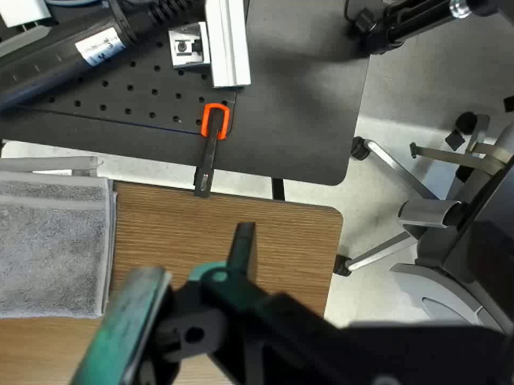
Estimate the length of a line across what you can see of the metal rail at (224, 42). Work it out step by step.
Real size ≈ 3.8 cm
Endpoints: (209, 44), (246, 41)
Apparent size = √((246 − 209)² + (44 − 41)²) = 37 px
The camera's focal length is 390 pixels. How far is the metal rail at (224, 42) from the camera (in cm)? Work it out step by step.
Depth = focal length × real size / apparent size = 390 × 3.8 / 37 = 40.1 cm
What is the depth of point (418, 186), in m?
1.13
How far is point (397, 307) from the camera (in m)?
1.38
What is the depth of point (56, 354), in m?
0.47
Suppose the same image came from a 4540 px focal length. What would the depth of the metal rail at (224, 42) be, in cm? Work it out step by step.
Depth = focal length × real size / apparent size = 4540 × 3.8 / 37 = 466.3 cm
